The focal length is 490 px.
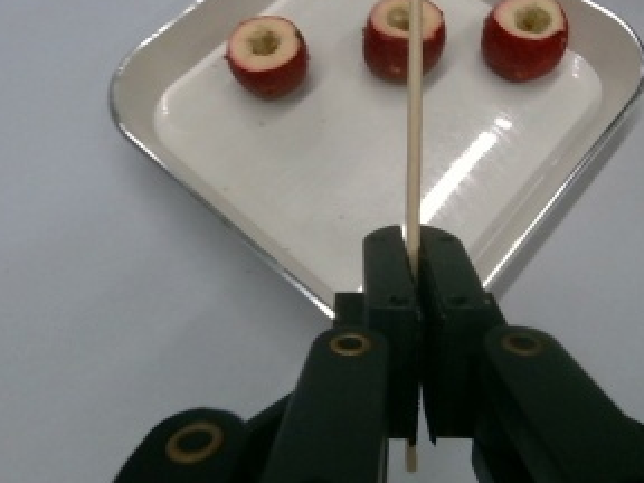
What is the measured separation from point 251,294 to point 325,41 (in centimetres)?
10.7

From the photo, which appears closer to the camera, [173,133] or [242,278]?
[242,278]

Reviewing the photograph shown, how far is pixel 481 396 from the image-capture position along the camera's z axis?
0.072 m

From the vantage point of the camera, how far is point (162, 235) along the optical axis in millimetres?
173

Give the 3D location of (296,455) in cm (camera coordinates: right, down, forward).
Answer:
(-0.3, 2.3, 5.2)

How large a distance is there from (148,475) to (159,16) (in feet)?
0.683

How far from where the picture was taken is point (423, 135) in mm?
175

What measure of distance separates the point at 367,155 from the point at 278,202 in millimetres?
36

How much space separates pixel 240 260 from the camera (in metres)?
0.166

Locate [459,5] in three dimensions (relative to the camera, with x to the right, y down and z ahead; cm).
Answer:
(5.7, -9.9, 19.8)

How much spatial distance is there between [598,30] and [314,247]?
0.436ft

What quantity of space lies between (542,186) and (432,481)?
0.332ft

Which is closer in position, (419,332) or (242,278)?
(419,332)

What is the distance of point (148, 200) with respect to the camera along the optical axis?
17.9 centimetres

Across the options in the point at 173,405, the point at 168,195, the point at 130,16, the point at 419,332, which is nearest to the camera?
the point at 419,332

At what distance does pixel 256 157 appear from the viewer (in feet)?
0.585

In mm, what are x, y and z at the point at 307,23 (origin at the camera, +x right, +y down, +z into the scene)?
(-6, -90, 201)

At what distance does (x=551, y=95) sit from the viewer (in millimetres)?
176

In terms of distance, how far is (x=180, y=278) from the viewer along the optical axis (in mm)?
166

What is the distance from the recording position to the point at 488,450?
0.231 ft

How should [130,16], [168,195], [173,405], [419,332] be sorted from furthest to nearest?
[130,16], [168,195], [173,405], [419,332]

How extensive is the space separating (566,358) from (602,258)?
0.350 feet

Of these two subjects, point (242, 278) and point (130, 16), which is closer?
point (242, 278)
